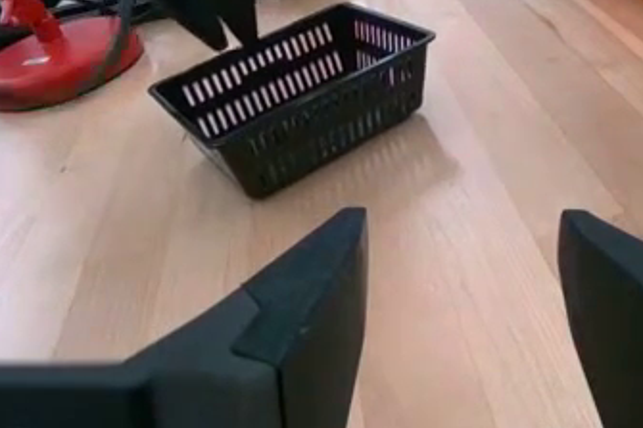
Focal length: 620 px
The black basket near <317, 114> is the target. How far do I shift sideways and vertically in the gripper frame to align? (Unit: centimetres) 6.4 cm left, 5.5 cm down
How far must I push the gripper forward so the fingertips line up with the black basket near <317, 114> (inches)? around 9.1 in
